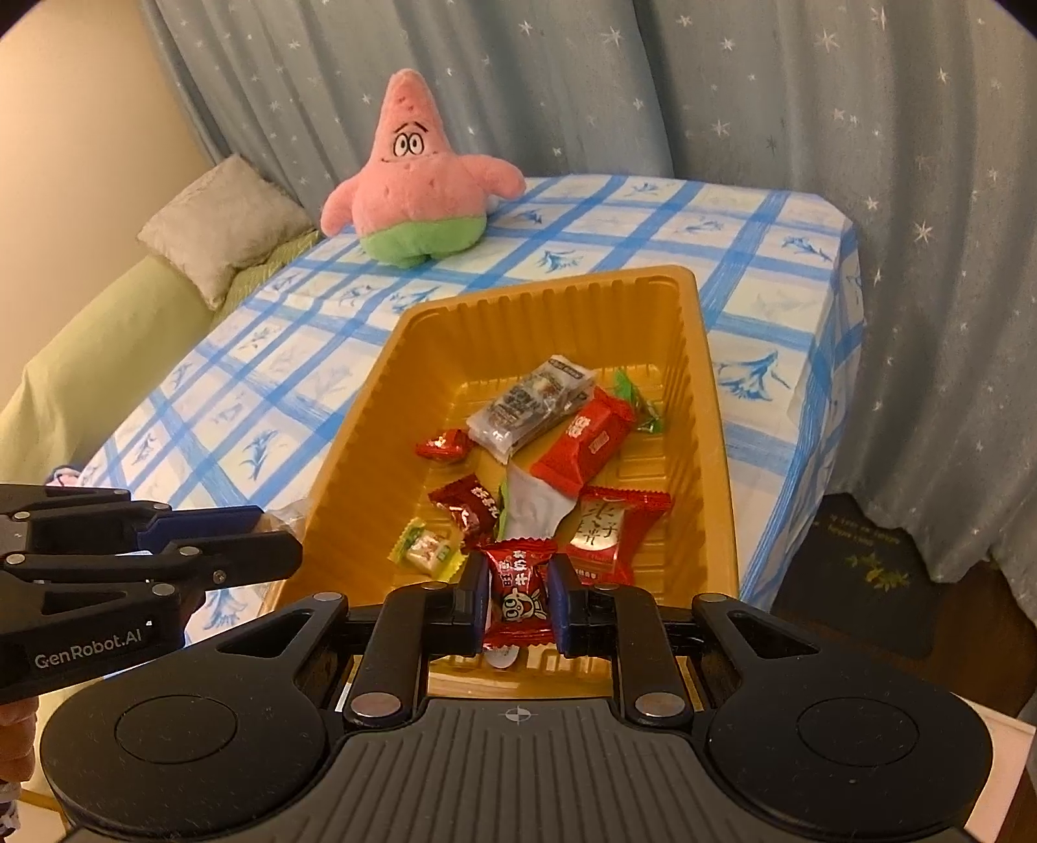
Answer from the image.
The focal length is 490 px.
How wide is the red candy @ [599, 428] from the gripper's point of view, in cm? 3.0 centimetres
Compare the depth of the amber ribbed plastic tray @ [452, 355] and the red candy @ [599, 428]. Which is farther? the amber ribbed plastic tray
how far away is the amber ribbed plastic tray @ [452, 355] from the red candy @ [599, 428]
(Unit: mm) 149 millimetres
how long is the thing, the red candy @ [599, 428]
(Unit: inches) 2.6 inches
